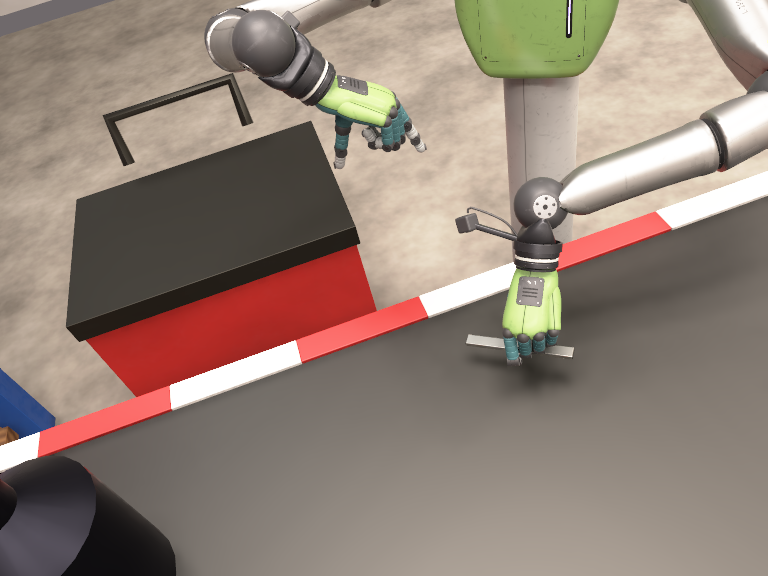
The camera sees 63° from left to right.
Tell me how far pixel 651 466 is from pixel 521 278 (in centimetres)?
29.9

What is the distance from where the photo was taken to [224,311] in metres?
1.594

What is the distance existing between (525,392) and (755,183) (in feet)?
1.946

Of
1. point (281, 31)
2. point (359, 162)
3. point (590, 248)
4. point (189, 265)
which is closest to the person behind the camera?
point (281, 31)

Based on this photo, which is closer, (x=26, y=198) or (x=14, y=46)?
(x=26, y=198)

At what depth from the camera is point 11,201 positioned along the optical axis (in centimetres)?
317.1

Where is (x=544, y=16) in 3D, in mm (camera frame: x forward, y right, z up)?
(1055, 269, 456)

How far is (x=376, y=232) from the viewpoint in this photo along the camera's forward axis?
2.502 meters

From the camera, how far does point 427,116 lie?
117.19 inches

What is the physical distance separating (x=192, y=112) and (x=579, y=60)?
2.766 meters

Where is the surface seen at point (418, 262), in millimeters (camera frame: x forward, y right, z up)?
(2348, 129, 95)

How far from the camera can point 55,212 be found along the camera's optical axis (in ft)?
9.940

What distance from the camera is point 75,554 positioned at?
2.187 ft

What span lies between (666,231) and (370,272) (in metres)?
1.384

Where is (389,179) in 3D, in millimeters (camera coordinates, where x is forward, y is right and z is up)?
(2712, 24, 468)

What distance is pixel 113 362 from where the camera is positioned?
5.261 feet

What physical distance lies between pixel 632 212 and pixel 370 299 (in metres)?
1.162

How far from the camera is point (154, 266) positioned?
1.555 metres

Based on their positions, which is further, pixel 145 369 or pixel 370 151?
pixel 370 151

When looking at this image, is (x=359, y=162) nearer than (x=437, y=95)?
Yes

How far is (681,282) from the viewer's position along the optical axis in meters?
1.013

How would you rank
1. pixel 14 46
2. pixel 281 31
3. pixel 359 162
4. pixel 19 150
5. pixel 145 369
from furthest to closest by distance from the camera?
pixel 14 46, pixel 19 150, pixel 359 162, pixel 145 369, pixel 281 31

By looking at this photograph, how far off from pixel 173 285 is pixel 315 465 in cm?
75.0
